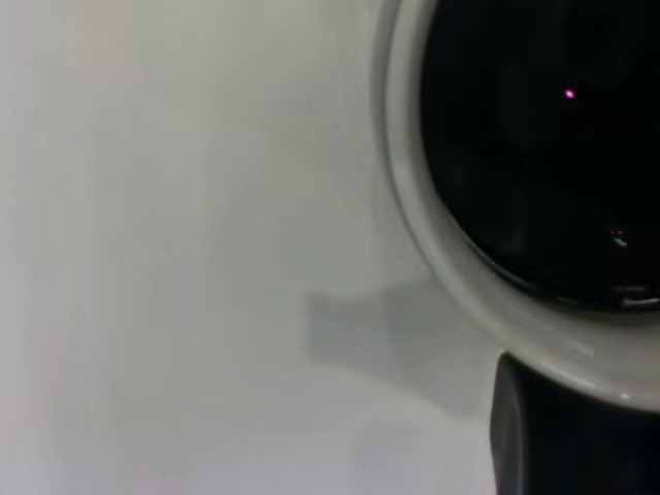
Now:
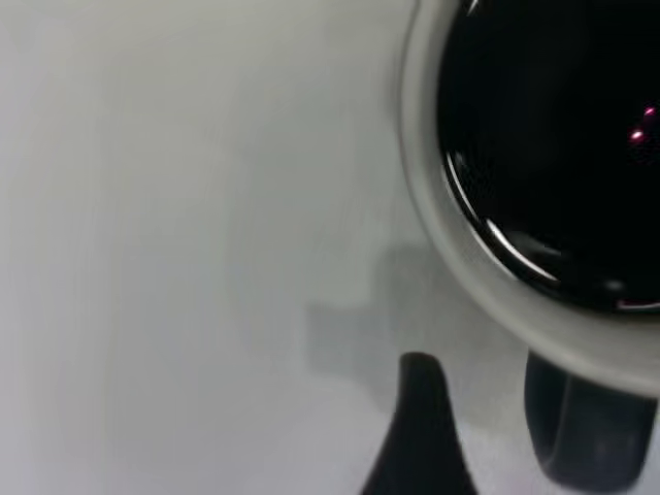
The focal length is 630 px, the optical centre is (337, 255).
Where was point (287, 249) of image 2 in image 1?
[234, 43]
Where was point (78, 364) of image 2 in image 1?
[22, 192]
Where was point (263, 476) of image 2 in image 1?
[219, 302]
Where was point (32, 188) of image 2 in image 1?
out of view
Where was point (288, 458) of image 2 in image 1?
[244, 280]
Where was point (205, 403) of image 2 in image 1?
[155, 226]
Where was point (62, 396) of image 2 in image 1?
[8, 229]
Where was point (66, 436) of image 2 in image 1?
[14, 273]
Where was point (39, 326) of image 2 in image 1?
out of view
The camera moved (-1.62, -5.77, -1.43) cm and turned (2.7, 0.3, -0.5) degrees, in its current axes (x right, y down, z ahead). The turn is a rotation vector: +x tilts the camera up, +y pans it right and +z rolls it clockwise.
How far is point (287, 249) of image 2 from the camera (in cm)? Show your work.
In image 1: (234, 43)
Lens distortion: small
Corrected for the turn = (234, 43) rotated by (-2.7, -0.3, 0.5) degrees = (234, 75)
Parallax in y = 75 − 249 = -174 px
Pixels from centre = 75 − 255 = -180 px
Depth = (focal length × move down − pixels from centre × move ahead) / parallax = (630 × (-5.77) − (-180) × (-1.43)) / (-174) = (-3635.1 − 257.4) / (-174) = -3892.5 / (-174) = 22.4 cm
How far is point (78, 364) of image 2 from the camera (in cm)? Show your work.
In image 1: (22, 192)
Lens distortion: small
Corrected for the turn = (22, 192) rotated by (-2.7, -0.3, 0.5) degrees = (19, 219)
Parallax in y = 219 − 364 = -145 px
Pixels from centre = 219 − 255 = -36 px
Depth = (focal length × move down − pixels from centre × move ahead) / parallax = (630 × (-5.77) − (-36) × (-1.43)) / (-145) = (-3635.1 − 51.48) / (-145) = -3686.58 / (-145) = 25.4 cm
